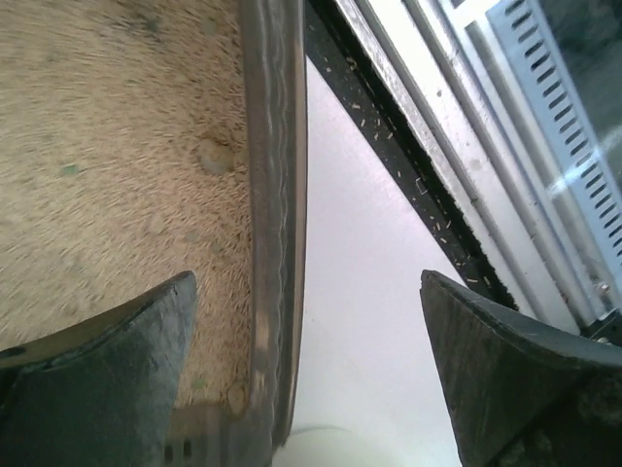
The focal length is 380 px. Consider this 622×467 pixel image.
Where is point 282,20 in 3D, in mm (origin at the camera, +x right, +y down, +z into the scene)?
(-15, -99, 174)

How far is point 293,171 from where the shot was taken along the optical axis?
0.197m

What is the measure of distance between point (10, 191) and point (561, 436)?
0.258 metres

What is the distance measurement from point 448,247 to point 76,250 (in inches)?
10.19

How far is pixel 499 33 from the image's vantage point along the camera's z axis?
0.883ft

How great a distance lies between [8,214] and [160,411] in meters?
0.165

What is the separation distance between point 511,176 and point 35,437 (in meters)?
0.319

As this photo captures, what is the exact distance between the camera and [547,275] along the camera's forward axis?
326 mm

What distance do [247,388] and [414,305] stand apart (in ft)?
0.468

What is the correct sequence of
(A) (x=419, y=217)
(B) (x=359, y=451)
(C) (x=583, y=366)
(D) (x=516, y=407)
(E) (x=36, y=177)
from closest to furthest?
(C) (x=583, y=366) → (D) (x=516, y=407) → (E) (x=36, y=177) → (A) (x=419, y=217) → (B) (x=359, y=451)

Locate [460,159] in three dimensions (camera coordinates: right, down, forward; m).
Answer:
(0.110, -0.057, 0.284)

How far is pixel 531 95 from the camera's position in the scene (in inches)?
11.21

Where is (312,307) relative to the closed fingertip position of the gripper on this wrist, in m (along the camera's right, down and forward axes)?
(0.001, 0.036, 0.134)

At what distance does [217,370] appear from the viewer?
0.827 feet

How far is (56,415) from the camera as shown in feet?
0.225

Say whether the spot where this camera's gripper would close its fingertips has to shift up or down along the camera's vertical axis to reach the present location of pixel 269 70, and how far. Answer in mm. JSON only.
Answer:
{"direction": "up", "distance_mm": 97}

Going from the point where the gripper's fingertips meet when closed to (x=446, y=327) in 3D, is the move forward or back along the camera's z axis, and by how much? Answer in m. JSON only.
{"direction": "back", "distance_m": 0.027}

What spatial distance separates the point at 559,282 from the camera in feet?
1.081

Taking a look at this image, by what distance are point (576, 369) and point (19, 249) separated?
0.254m

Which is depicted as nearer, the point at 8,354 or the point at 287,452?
the point at 8,354

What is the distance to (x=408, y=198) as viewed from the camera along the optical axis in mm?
283

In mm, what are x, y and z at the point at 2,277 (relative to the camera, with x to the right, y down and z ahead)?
(-174, 24, 208)

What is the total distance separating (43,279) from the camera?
0.215m

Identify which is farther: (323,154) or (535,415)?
(323,154)

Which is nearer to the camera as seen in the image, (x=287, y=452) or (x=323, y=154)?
(x=323, y=154)

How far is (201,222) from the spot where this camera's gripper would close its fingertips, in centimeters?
10.2

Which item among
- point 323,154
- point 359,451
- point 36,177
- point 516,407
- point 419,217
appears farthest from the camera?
point 359,451
